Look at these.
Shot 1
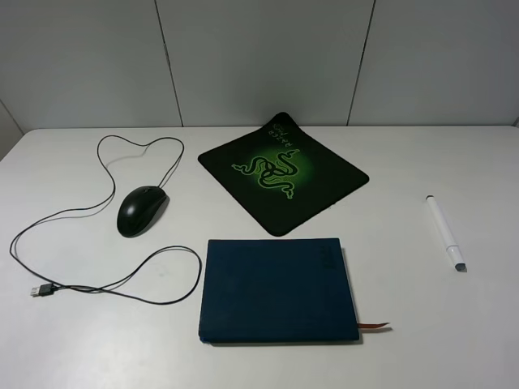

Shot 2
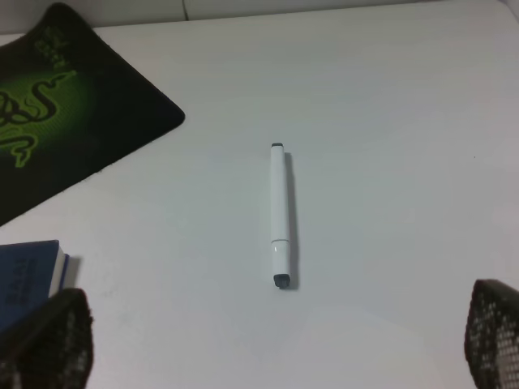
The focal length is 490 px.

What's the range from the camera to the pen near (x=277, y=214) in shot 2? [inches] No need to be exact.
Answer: Somewhere near 17 inches.
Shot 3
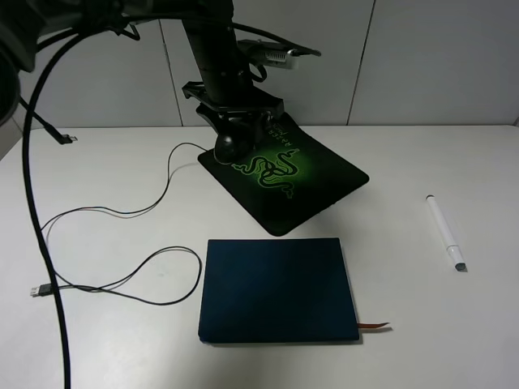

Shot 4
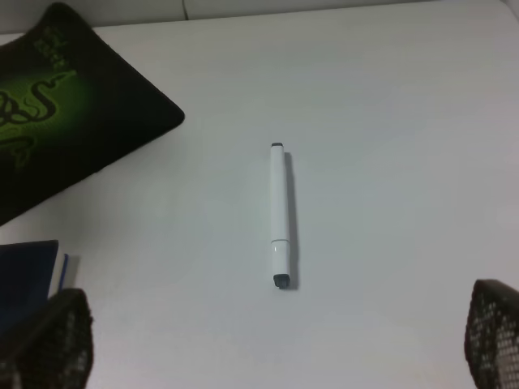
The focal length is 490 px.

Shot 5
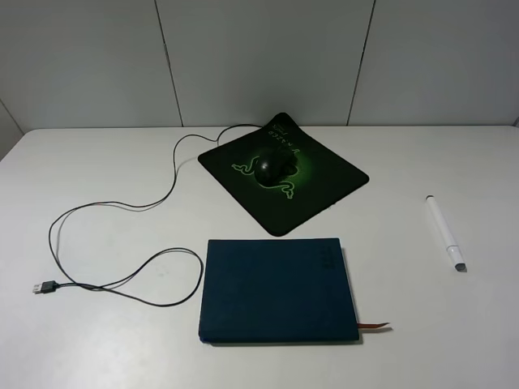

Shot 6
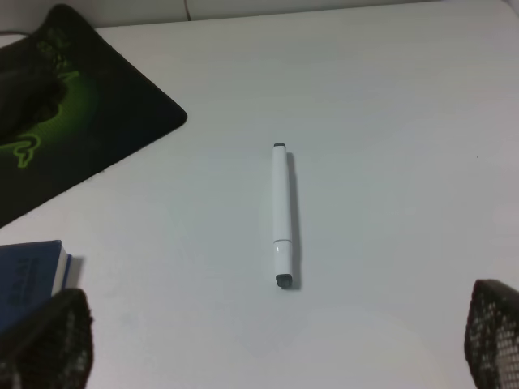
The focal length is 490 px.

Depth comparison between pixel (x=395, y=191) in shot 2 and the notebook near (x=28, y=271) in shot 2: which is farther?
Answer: Pixel (x=395, y=191) in shot 2 lies farther out.
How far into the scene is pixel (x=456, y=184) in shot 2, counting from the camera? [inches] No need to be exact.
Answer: It's 18 inches away.
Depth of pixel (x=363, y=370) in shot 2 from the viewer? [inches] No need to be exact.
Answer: It's roughly 14 inches from the lens.
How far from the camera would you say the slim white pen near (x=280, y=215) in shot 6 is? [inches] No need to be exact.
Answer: Looks like 17 inches.
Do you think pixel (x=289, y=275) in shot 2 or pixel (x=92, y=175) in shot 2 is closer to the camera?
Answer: Pixel (x=289, y=275) in shot 2 is closest.
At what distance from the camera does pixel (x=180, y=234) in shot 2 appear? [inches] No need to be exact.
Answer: The camera is 18 inches from pixel (x=180, y=234) in shot 2.
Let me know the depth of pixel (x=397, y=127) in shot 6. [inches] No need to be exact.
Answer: It's 21 inches away.
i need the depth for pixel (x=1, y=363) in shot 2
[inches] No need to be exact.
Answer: It's about 4 inches away.
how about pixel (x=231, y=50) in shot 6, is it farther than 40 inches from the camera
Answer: no
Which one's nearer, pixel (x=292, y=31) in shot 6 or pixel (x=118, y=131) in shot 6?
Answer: Pixel (x=118, y=131) in shot 6 is closest.
